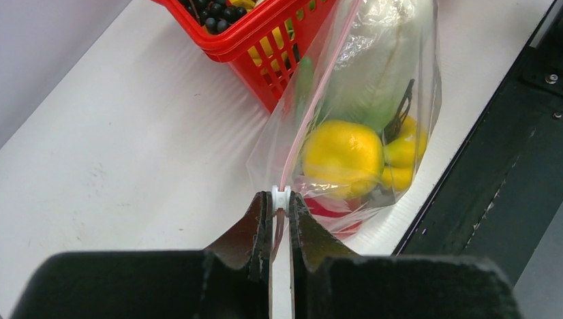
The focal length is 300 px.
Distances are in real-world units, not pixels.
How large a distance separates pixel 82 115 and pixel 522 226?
2.468ft

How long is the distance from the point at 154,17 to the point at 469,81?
1.981ft

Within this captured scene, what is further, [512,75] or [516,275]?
[512,75]

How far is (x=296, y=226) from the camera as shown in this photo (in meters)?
0.097

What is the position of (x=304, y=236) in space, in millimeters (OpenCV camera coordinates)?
(7, 23, 87)

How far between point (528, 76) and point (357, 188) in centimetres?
37.7

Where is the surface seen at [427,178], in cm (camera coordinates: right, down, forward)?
(20.7, 2.7, 41.1)

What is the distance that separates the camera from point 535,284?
1.146 feet

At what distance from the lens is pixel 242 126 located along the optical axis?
493 mm

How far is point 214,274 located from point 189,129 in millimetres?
509

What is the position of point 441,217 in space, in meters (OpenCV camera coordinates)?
(0.219, 0.079, 0.393)

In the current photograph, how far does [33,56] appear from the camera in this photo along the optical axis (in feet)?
1.884

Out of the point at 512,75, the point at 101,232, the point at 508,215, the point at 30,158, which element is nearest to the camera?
the point at 508,215

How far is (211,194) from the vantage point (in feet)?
1.540

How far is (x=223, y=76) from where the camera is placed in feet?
1.744

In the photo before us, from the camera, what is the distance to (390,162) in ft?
0.905

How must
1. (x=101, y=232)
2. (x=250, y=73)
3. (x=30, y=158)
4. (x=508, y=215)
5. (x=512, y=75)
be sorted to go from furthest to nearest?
(x=30, y=158) > (x=101, y=232) > (x=512, y=75) > (x=508, y=215) > (x=250, y=73)

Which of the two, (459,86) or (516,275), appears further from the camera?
(459,86)

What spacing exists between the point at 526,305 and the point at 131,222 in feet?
1.869

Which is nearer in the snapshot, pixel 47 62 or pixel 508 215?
pixel 508 215

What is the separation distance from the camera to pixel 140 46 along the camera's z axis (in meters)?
0.597

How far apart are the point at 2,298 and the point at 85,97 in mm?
377

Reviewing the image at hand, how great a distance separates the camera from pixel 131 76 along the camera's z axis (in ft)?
1.898
